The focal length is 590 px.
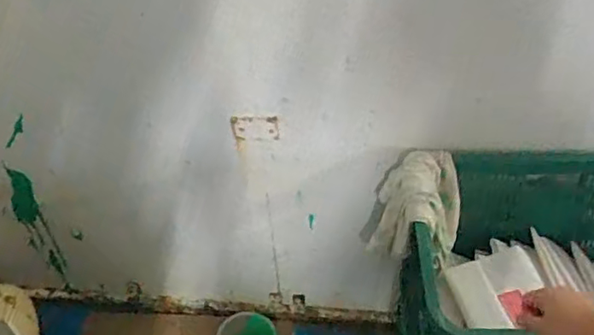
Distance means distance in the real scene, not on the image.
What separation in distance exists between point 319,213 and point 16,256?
805mm

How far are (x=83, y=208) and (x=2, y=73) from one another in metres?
0.398

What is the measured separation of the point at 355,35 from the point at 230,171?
0.399 meters

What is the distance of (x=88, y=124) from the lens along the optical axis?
46.59 inches

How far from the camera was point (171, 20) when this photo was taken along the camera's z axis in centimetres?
104.3

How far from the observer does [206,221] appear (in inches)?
53.66

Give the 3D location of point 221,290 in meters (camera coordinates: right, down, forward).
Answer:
(-0.197, 0.321, 1.524)

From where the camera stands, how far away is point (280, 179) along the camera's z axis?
1.216 meters

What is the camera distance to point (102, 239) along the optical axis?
146.7cm

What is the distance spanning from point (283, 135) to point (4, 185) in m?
0.688

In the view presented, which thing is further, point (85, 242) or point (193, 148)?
point (85, 242)

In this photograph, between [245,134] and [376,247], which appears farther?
[245,134]

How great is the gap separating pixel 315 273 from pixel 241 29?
2.155ft

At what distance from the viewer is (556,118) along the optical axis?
3.368ft

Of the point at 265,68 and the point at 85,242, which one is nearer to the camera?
the point at 265,68

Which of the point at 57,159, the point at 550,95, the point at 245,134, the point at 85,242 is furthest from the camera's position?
the point at 85,242

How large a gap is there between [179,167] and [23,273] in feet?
2.024

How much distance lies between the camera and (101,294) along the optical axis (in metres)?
1.583

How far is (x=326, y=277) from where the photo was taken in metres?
1.437

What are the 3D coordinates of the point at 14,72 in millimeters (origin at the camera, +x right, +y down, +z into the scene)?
(-533, -179, 1102)

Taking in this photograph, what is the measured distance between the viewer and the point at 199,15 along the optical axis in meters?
1.035

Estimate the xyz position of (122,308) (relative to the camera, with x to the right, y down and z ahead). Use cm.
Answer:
(-46.7, 37.8, 156.6)

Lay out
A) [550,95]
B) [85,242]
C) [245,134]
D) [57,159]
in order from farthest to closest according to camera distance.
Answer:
[85,242], [57,159], [245,134], [550,95]
